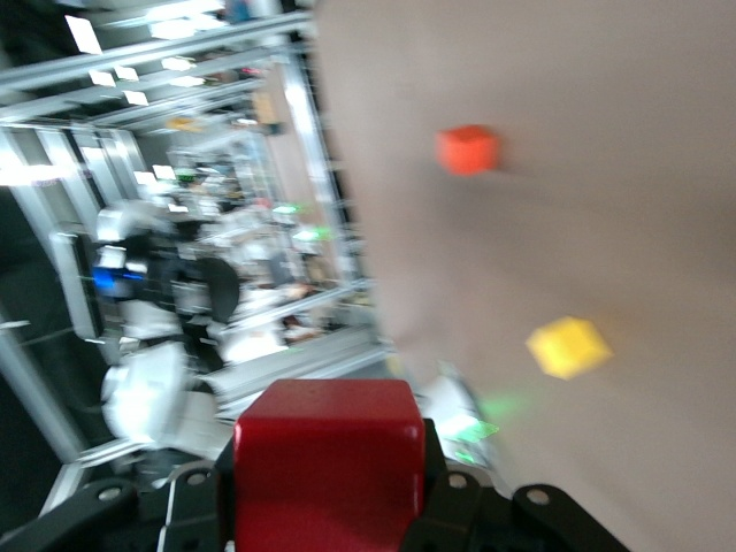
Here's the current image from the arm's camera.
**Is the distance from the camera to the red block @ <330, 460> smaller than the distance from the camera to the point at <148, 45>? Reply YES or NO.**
YES

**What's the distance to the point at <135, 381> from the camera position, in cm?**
43.1 cm

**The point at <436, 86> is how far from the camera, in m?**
0.707 m

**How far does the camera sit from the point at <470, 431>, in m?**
1.030 m

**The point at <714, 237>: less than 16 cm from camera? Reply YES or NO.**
NO

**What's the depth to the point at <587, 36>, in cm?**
40.4 cm

